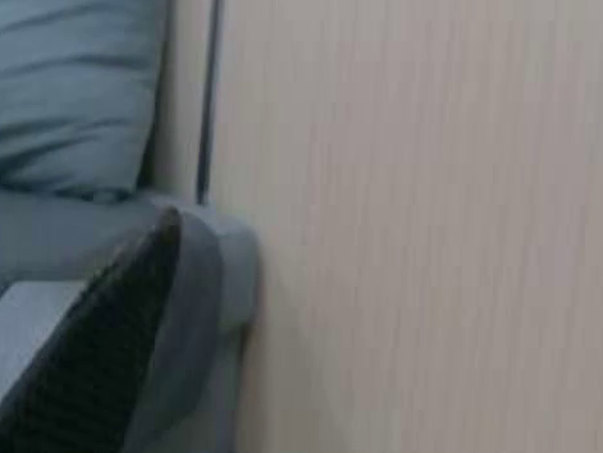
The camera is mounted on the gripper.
What is the depth value of point column 560, row 44?
A: 109.2 cm B: 177.6 cm C: 67.1 cm
Answer: C: 67.1 cm
I want to know how far point column 204, row 431 is from the camera.
A: 419.8 cm B: 196.2 cm C: 91.7 cm D: 42.9 cm
Answer: C: 91.7 cm
whats closer to the camera point column 309, row 241 or point column 432, row 79
A: point column 432, row 79 B: point column 309, row 241
Answer: A: point column 432, row 79
Point column 309, row 241 from point column 560, row 44, distance?
A: 20.3 cm B: 10.3 cm C: 40.1 cm
Answer: C: 40.1 cm
